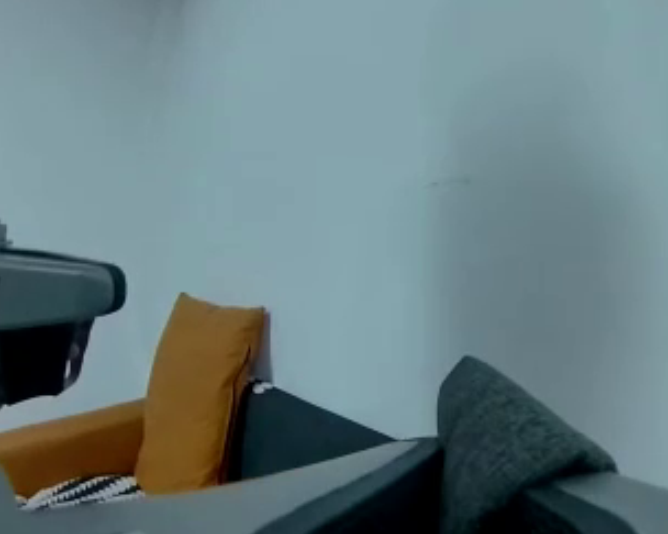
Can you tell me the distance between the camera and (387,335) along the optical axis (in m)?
0.453

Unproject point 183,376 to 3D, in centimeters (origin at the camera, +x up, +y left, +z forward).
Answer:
(-23.5, 34.4, 74.4)

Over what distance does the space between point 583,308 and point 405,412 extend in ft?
0.927

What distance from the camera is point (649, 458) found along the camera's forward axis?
0.630ft

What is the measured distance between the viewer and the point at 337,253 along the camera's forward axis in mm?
531

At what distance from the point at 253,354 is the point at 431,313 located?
450mm

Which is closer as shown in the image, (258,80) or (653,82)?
(653,82)

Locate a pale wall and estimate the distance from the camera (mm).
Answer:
(631, 62), 206 mm

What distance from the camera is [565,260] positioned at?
0.267m

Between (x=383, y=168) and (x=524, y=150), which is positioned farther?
(x=383, y=168)

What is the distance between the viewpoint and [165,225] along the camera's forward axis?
1.178 meters

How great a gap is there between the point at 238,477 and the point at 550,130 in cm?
80.8

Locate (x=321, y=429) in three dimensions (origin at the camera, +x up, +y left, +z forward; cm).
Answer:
(-27.4, 3.2, 54.8)

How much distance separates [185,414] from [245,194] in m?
0.483

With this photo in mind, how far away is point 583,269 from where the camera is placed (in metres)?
0.254

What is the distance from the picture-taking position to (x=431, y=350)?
397mm

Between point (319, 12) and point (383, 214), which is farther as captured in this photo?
point (319, 12)

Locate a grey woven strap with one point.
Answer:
(499,423)

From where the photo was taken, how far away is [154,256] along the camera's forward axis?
4.110 ft
